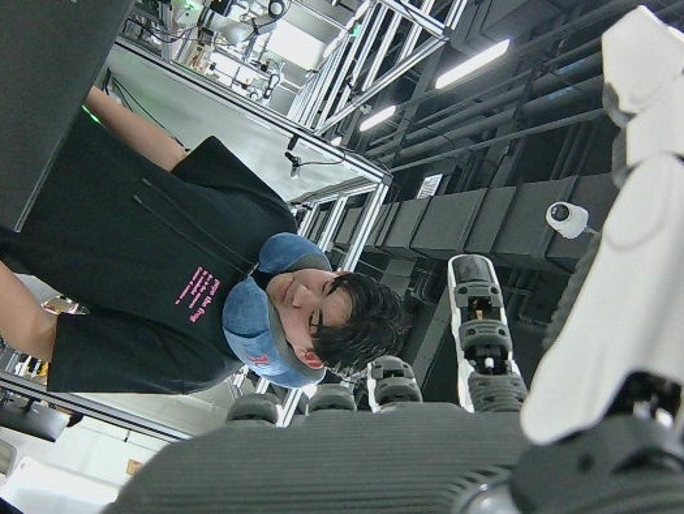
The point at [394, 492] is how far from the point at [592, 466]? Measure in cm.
2.4 centimeters.
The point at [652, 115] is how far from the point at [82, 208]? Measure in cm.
103.5 centimeters.
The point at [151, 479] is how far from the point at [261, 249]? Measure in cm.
103.5 centimeters.
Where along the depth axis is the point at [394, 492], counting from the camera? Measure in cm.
7.6 centimeters.
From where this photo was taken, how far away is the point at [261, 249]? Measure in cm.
110.7 centimeters.
